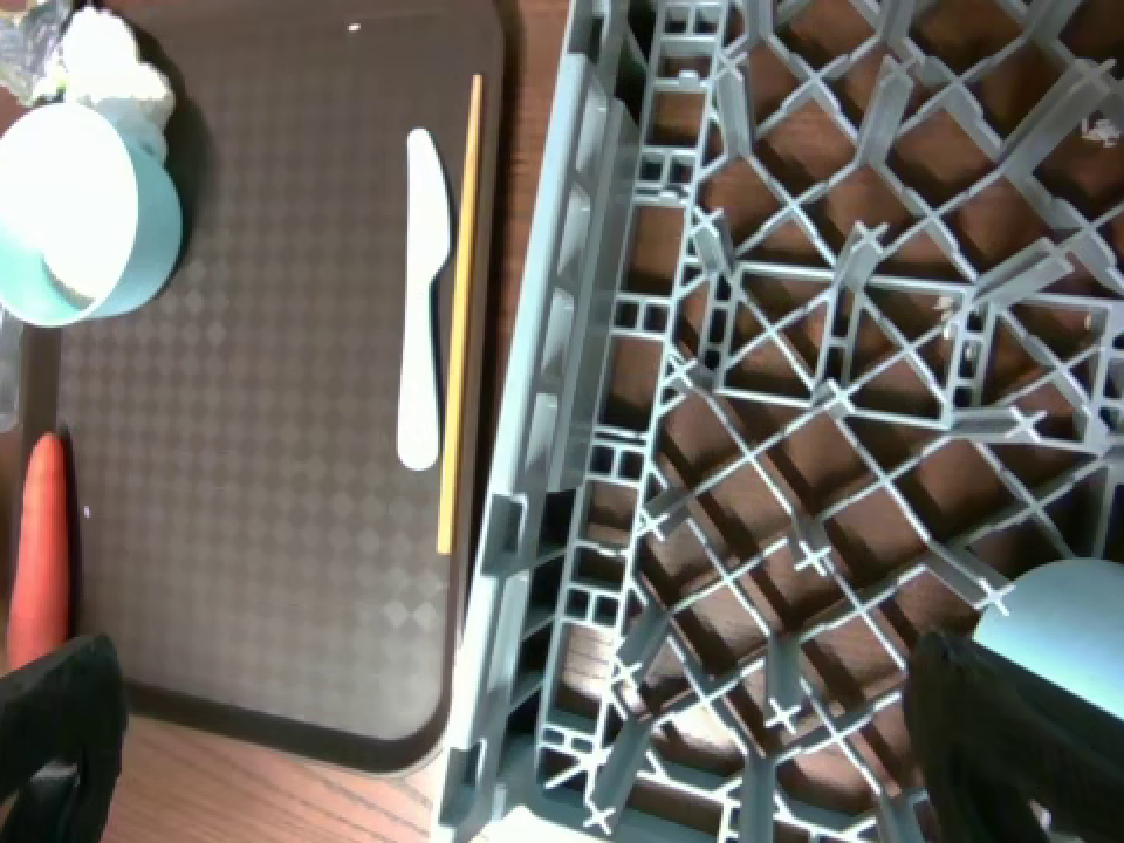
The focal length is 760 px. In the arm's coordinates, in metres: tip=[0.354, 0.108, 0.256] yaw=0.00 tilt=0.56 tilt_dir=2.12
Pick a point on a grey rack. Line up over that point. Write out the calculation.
Grey rack: at (1073, 343)
Going straight down, the gripper lands at: (706, 520)
Gap right in the image ~ 0.141 m
Gap up in the image ~ 0.073 m
Image right, in the arm's axes = (cos(yaw), sin(yaw)) = (cos(0.00), sin(0.00)) = (1.000, 0.000)
Image up, in the arm's axes = (-sin(yaw), cos(yaw)) = (0.000, 1.000)
Move = gap right * image right + gap up * image up = 0.141 * (1.000, 0.000) + 0.073 * (0.000, 1.000) = (0.141, 0.073) m
Goal = tip + move = (0.354, 0.108) + (0.141, 0.073) = (0.495, 0.181) m
Length of the move = sqrt(0.141**2 + 0.073**2) = 0.159 m
Lined up before the move (within 0.02 m)? 0.159 >= 0.02, so no
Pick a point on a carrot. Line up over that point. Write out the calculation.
Carrot: at (43, 581)
Going straight down, the gripper lands at: (706, 520)
Gap right in the image ~ -0.377 m
Gap up in the image ~ -0.047 m
Image right, in the arm's axes = (cos(yaw), sin(yaw)) = (cos(0.00), sin(0.00)) = (1.000, 0.000)
Image up, in the arm's axes = (-sin(yaw), cos(yaw)) = (0.000, 1.000)
Move = gap right * image right + gap up * image up = -0.377 * (1.000, 0.000) + (-0.047) * (0.000, 1.000) = (-0.377, -0.047) m
Goal = tip + move = (0.354, 0.108) + (-0.377, -0.047) = (-0.023, 0.061) m
Length of the move = sqrt((-0.377)**2 + (-0.047)**2) = 0.380 m
Lined up before the move (within 0.02 m)? 0.380 >= 0.02, so no
